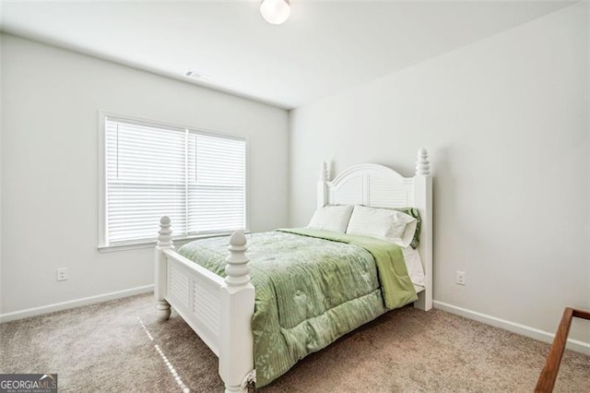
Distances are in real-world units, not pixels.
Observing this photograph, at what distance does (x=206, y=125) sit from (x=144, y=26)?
1423mm

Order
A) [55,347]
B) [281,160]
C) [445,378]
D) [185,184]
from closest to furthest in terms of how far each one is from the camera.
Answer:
[445,378], [55,347], [185,184], [281,160]

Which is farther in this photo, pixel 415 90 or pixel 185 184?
pixel 185 184

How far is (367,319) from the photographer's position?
2033 mm

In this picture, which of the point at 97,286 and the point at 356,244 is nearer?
the point at 356,244

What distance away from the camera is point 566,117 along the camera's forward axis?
207 centimetres

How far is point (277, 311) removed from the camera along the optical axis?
5.10ft

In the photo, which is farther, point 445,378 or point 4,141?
point 4,141

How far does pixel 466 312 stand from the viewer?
8.45 ft

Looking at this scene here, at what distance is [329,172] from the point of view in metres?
3.89

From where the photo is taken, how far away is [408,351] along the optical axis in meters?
1.99

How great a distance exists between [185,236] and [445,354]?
2943mm

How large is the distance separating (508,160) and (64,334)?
12.8 feet

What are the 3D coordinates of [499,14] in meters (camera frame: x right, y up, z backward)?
(1.58, 1.41, -2.16)

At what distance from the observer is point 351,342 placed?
2121mm

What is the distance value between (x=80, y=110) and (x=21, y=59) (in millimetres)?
561

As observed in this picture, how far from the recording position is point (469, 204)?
256 cm

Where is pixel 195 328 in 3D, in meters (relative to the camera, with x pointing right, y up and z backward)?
(-0.68, -0.90, -1.90)

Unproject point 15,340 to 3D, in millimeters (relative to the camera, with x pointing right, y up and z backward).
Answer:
(-2128, -1097, -2117)

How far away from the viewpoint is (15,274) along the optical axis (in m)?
2.49

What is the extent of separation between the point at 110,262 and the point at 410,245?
10.2ft

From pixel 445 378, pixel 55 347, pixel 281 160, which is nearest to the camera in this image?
pixel 445 378

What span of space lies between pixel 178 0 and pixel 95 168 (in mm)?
1869
